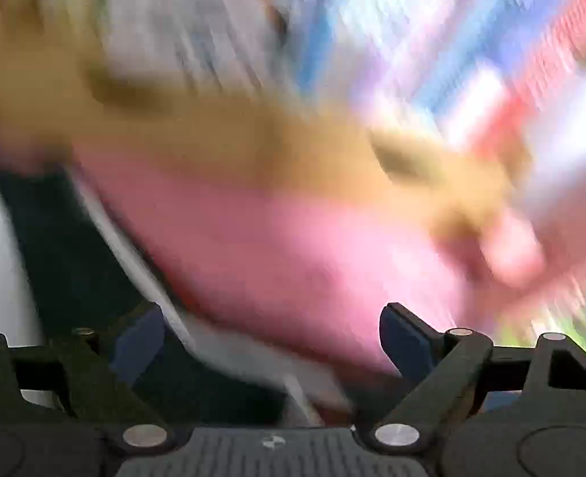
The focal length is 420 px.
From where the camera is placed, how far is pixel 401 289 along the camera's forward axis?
0.992ft

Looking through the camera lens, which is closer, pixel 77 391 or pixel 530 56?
pixel 77 391

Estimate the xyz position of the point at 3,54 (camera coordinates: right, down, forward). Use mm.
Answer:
(-221, -137, 254)

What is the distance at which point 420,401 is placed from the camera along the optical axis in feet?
0.23

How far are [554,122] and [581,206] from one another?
0.10 m

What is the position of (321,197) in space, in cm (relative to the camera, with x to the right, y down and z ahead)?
(2.3, -3.3, 35.1)

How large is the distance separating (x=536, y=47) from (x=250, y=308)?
0.33m

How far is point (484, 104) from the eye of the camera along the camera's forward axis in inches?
14.14

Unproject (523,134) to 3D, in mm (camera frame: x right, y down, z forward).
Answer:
(226, -97, 371)

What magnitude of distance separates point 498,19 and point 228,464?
382 millimetres

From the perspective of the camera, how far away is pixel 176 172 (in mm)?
317

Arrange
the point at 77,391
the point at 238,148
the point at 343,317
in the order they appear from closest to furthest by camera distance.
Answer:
1. the point at 77,391
2. the point at 343,317
3. the point at 238,148

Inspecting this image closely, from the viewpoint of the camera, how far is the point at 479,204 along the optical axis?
36.8 centimetres

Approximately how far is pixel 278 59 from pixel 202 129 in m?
0.08

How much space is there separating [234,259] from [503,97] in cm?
28.4

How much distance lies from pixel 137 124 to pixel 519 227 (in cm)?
30.0

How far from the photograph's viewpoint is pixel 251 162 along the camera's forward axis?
0.33 meters

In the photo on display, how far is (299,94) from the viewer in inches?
12.19

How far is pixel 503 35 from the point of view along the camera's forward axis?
12.51 inches

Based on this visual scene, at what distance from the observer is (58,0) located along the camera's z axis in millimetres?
289

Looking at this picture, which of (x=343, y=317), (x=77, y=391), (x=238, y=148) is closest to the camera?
(x=77, y=391)

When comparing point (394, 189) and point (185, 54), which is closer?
point (185, 54)

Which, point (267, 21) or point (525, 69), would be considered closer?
point (267, 21)
